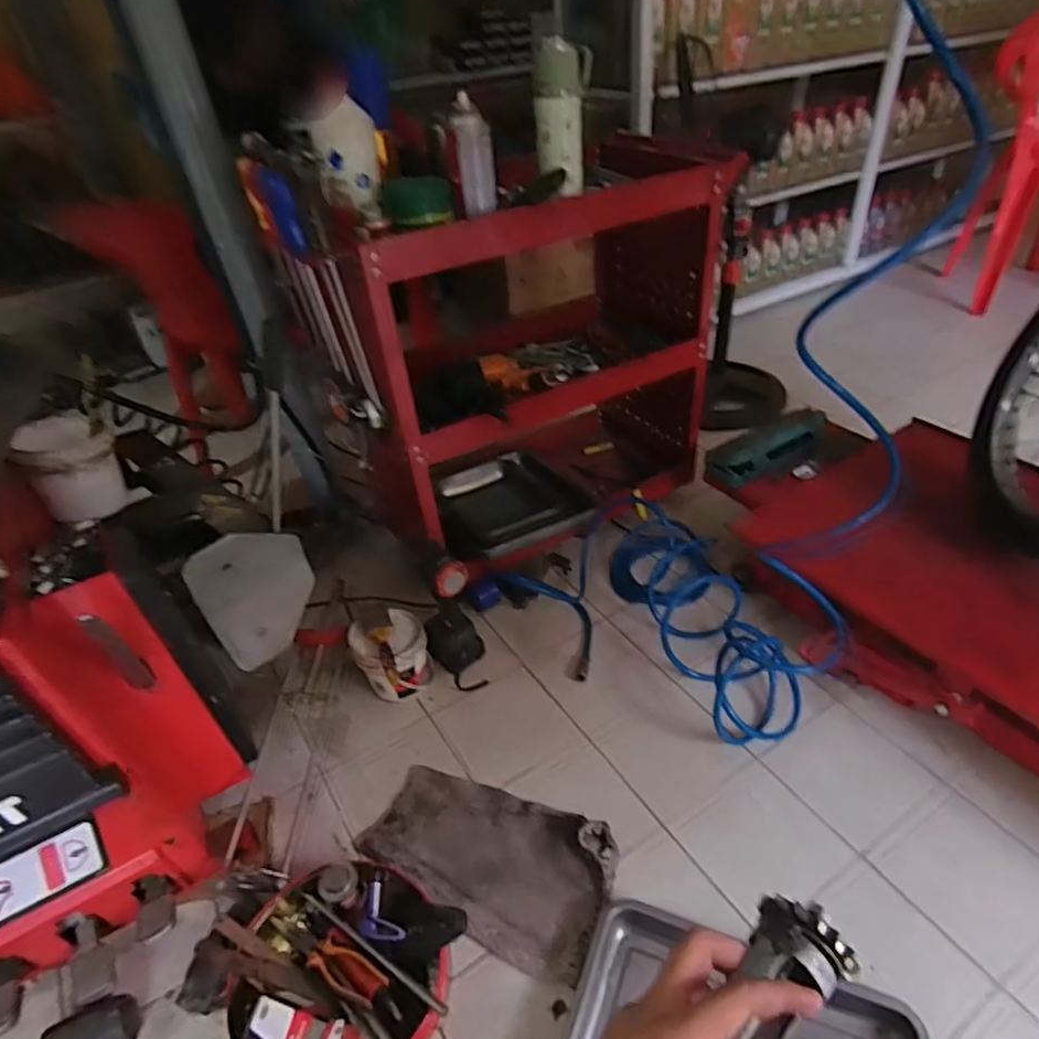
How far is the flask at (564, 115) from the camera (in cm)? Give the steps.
Edges: (568, 41), (560, 194)
Actual size ≈ 22.2 cm
Size in pixels = √((568 - 560)² + (194 - 41)²) = 153 px
Focal length ≈ 640 px
Distance from the camera = focal length × actual size / size in pixels = 640 × 22.2 / 153 = 92.9 cm
